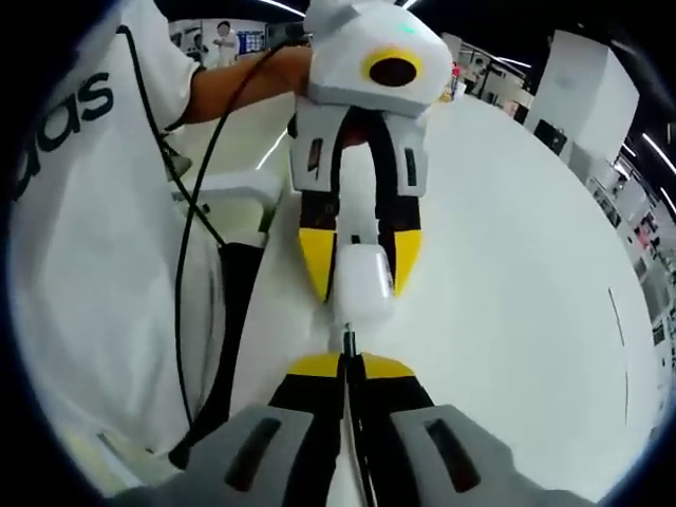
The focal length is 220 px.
Measured from the camera, the closer of the spot at column 329, row 154 and the spot at column 235, row 125 is the spot at column 329, row 154.
Measured from the camera, the closer of the spot at column 417, row 311 and the spot at column 186, row 188 is the spot at column 417, row 311.
Measured from the camera, the closer of the spot at column 473, row 359 and the spot at column 311, row 91 is the spot at column 311, row 91.
As far as I can tell, the spot at column 349, row 288 is 13.2 centimeters from the camera.
The direct distance between the spot at column 473, row 359 and the spot at column 186, row 188 works out to 51.6 centimeters.
The real-world distance between the spot at column 349, row 288 and the spot at column 311, row 91 is approximately 12.4 centimeters.
Measured in 3D, the distance from the spot at column 235, row 125 to the spot at column 329, row 154 is 243.3 centimeters.
